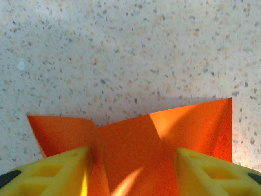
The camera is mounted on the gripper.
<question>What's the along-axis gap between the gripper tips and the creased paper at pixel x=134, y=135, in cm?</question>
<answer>1.4</answer>
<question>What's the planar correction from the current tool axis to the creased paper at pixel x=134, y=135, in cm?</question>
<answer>0.1 right, then 0.4 up</answer>
